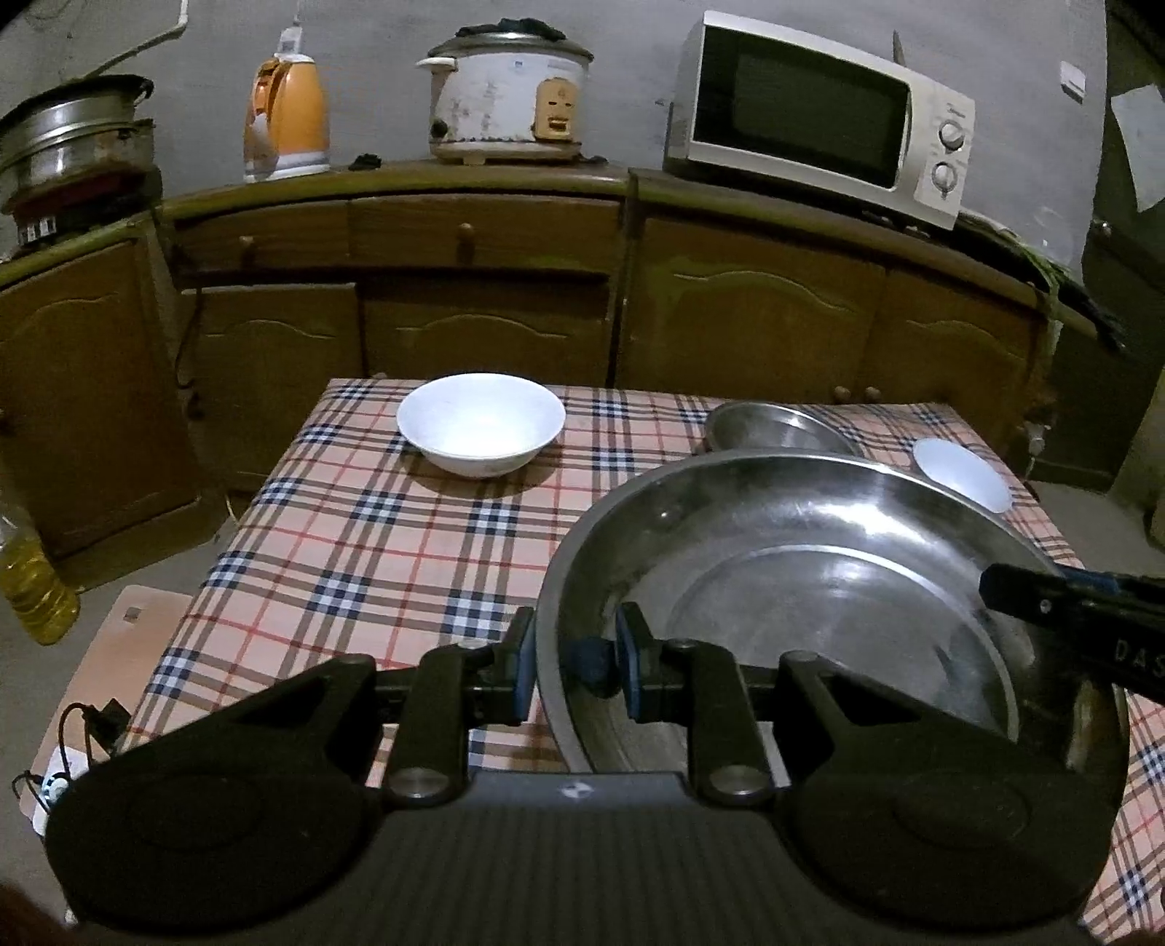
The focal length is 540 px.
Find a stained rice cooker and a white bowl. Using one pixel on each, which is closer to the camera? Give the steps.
Stained rice cooker: pixel (507, 93), depth ≈ 66.1 cm
White bowl: pixel (475, 425), depth ≈ 52.3 cm
Compare the depths: 52.3 < 66.1
Answer: white bowl
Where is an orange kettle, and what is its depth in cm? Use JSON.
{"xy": [285, 136], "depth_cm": 65.0}
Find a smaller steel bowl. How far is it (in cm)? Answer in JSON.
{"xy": [758, 425], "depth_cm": 54.4}
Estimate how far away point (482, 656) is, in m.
0.106
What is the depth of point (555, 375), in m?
0.797
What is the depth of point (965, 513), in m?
0.199
